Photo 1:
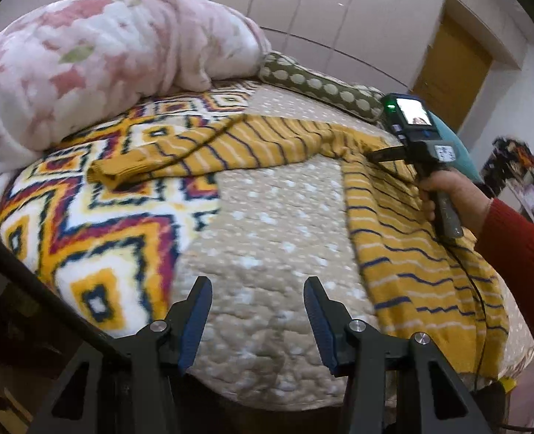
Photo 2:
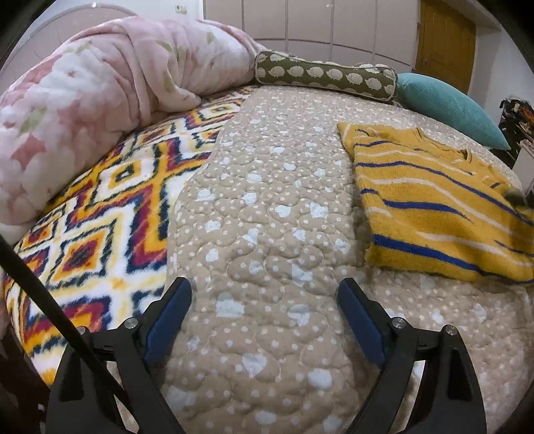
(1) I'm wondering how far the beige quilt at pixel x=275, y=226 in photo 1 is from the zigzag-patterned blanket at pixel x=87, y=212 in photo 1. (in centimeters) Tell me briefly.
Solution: It comes to 17 cm.
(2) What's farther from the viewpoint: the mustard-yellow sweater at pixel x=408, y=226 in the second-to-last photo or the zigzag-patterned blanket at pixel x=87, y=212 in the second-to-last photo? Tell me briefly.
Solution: Looks like the mustard-yellow sweater.
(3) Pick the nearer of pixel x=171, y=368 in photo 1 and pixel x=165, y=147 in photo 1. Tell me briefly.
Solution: The closer one is pixel x=171, y=368 in photo 1.
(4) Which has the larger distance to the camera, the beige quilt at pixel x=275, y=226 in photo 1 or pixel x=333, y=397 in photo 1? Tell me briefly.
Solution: Probably the beige quilt at pixel x=275, y=226 in photo 1.
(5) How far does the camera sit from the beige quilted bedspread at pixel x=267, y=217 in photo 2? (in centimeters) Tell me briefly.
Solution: It's about 15 cm away.
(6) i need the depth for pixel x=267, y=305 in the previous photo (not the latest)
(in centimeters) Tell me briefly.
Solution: Close to 15 cm.
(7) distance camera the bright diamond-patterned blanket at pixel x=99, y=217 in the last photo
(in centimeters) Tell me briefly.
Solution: Approximately 16 cm.
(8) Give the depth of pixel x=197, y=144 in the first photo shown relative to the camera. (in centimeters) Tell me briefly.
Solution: About 26 cm from the camera.
